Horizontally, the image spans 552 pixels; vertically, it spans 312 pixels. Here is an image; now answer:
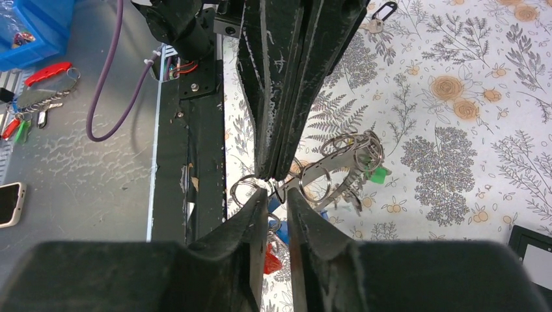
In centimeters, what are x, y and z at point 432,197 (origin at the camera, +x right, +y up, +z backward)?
(19.3, -4.9, -35.1)

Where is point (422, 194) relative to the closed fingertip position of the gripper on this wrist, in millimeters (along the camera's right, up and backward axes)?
(183, -26, -207)

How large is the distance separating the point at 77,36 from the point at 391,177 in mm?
740

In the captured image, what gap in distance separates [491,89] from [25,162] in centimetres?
81.5

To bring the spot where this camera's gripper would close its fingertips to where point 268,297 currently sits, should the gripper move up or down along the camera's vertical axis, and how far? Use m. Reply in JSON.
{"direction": "down", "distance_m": 0.160}

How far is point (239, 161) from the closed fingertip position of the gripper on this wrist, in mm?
291

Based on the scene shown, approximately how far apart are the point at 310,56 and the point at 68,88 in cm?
66.5

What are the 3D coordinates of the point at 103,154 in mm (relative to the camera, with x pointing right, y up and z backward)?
(-317, 9, -505)

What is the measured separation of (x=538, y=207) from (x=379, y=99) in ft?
0.746

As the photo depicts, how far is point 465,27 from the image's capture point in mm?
416

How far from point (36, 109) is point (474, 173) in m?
0.806

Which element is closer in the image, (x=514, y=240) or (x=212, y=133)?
(x=514, y=240)

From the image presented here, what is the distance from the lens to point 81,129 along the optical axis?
541 mm

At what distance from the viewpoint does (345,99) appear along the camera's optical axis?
0.425 meters

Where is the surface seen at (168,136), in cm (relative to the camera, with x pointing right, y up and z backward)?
(-18.9, 4.0, -48.1)

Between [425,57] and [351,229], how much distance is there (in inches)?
10.95

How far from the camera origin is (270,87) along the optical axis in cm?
12.1

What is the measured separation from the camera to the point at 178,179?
1.466 ft

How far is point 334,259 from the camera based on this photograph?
4.2 centimetres

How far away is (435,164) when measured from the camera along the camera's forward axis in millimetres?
364

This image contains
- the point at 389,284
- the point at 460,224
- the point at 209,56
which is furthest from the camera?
the point at 209,56

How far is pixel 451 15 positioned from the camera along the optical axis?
42.8 centimetres

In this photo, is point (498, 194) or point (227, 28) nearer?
point (227, 28)

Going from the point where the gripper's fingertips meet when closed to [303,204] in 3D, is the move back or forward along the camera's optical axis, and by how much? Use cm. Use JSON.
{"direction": "back", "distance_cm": 3.4}

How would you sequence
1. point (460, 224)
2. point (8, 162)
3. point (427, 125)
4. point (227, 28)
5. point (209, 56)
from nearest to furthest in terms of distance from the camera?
point (227, 28), point (460, 224), point (427, 125), point (209, 56), point (8, 162)

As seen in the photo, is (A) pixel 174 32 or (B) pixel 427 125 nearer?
(B) pixel 427 125

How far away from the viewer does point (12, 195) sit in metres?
0.512
